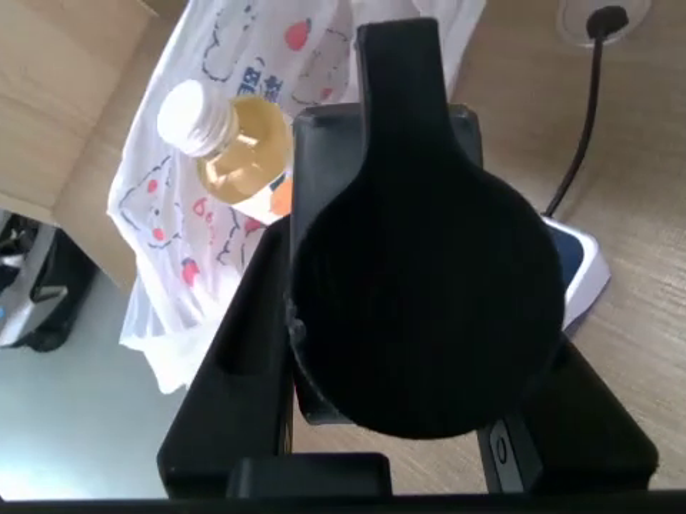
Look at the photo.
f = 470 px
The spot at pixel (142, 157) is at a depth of 34.5 centimetres.
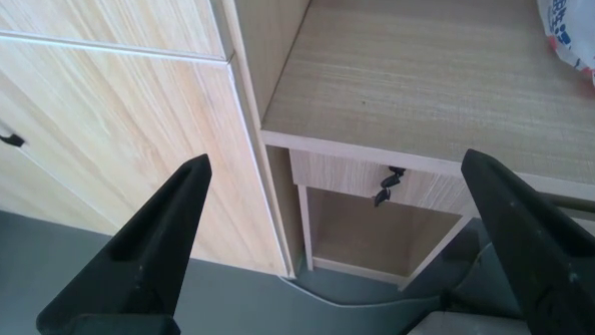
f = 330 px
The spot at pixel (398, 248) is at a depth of 88.2 centimetres.
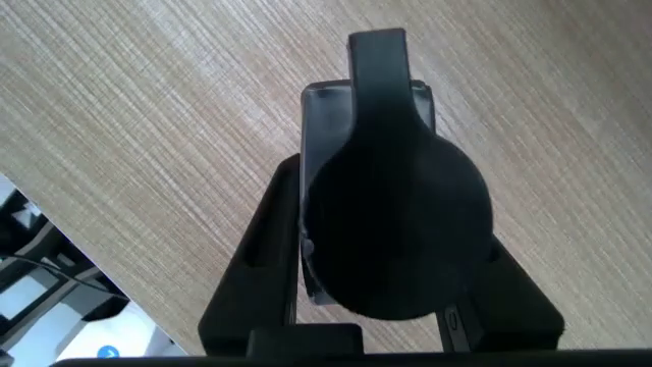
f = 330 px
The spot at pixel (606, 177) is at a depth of 20.3 centimetres.
